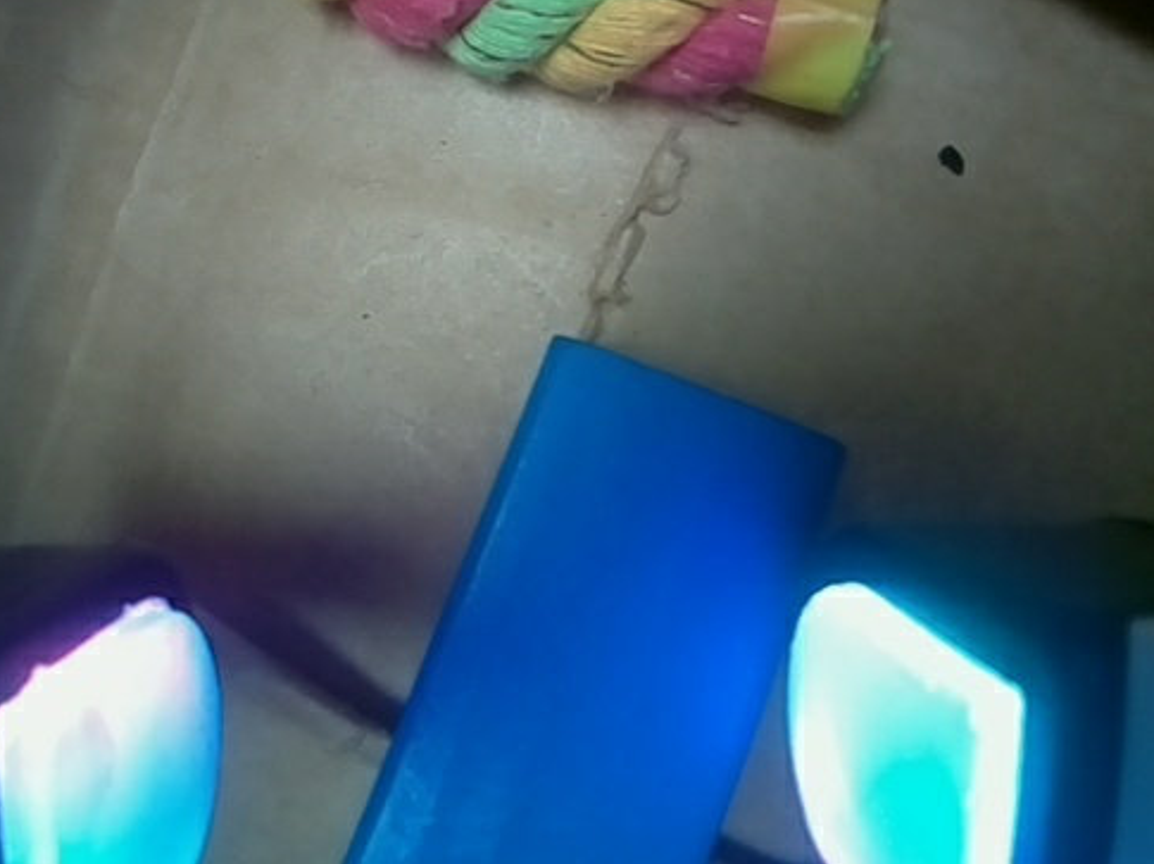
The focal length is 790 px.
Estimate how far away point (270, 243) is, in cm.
9.8
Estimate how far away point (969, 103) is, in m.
0.087
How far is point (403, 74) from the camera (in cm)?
9.7
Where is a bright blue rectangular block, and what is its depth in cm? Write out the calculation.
Pixel: (610, 639)
Opposite edges: (449, 604), (754, 725)
Apparent span = sqrt((754 - 449)^2 + (725 - 604)^2) = 328 px
Real span: about 2.9 cm
Distance = focal length * real span / apparent span = 790 * 2.9 / 328 = 7.0 cm
